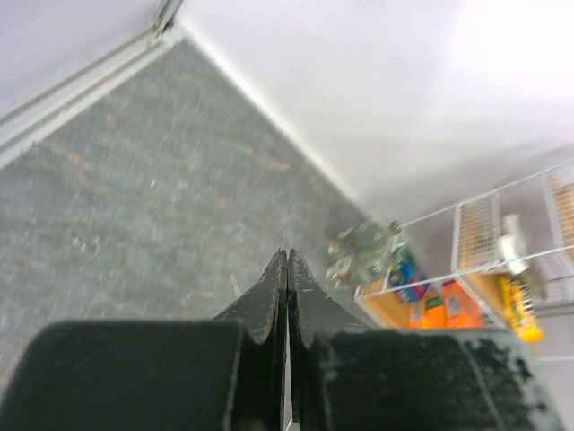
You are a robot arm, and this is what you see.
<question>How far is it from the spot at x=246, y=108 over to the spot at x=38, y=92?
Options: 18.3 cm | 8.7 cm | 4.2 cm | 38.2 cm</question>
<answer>38.2 cm</answer>
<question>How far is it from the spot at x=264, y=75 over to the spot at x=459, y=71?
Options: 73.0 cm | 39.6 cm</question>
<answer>39.6 cm</answer>
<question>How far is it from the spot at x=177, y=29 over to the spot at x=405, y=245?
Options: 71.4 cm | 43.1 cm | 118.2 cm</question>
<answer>71.4 cm</answer>
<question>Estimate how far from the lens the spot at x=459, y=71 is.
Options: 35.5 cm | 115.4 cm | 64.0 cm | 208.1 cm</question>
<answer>64.0 cm</answer>
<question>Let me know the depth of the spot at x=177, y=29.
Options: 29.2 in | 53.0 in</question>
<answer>29.2 in</answer>
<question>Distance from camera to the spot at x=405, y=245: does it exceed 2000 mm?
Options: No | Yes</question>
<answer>No</answer>
